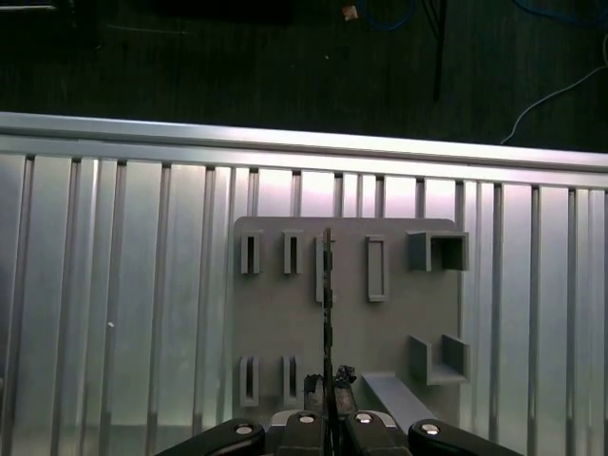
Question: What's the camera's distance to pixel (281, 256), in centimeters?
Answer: 33.8cm

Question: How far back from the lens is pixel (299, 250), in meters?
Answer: 0.318m

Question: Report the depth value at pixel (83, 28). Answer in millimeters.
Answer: 1147mm

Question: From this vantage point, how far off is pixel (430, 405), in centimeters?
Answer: 34.6cm

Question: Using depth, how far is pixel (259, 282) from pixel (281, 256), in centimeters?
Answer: 3.0cm

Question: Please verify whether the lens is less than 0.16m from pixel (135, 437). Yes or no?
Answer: no

